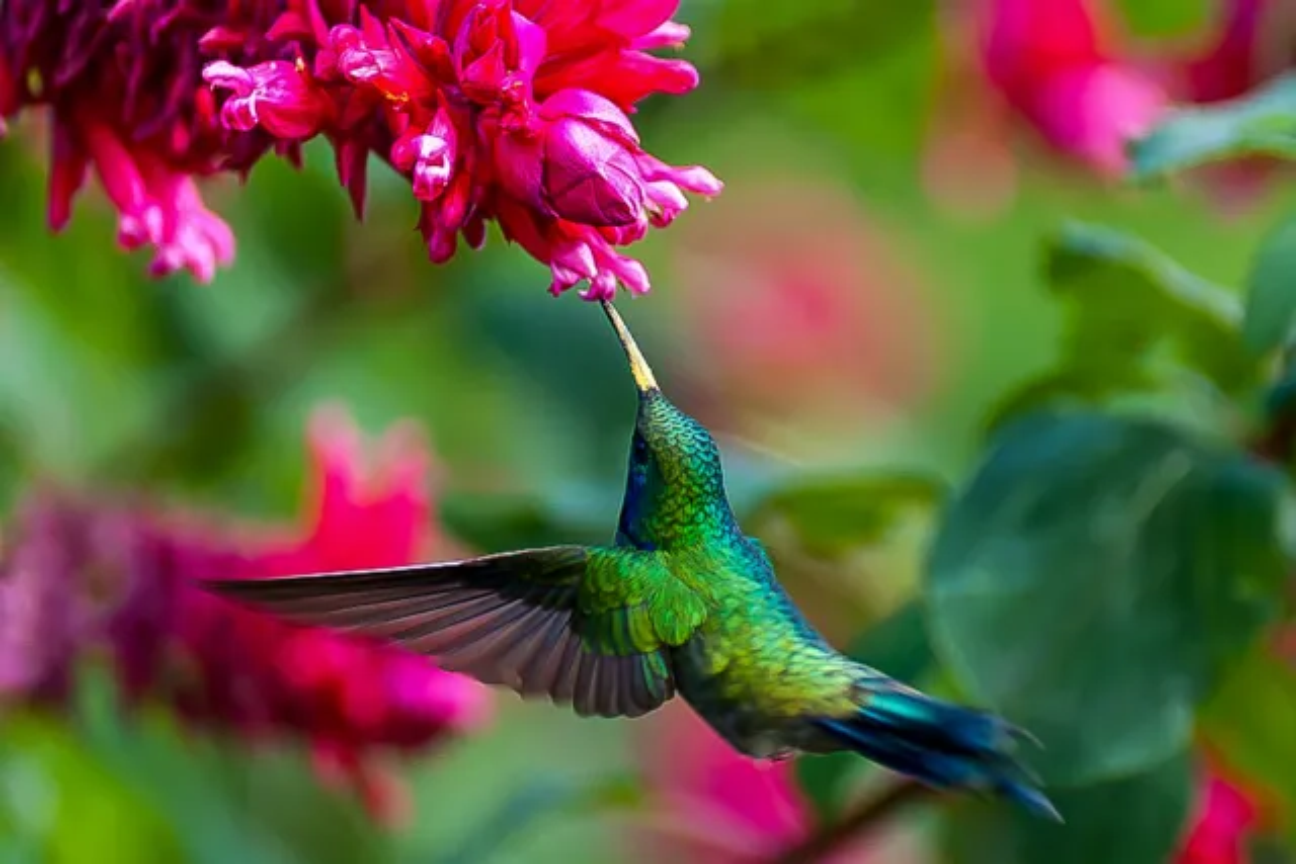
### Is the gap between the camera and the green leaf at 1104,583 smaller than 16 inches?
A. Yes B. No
B. No

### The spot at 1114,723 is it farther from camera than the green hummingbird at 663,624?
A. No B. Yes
B. Yes

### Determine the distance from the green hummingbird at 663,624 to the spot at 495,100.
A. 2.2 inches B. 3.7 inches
B. 3.7 inches

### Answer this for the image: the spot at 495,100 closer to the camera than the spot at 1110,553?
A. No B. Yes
B. Yes

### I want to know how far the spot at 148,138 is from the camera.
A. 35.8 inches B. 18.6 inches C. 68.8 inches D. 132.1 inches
B. 18.6 inches

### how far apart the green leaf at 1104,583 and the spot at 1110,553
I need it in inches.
0.3 inches

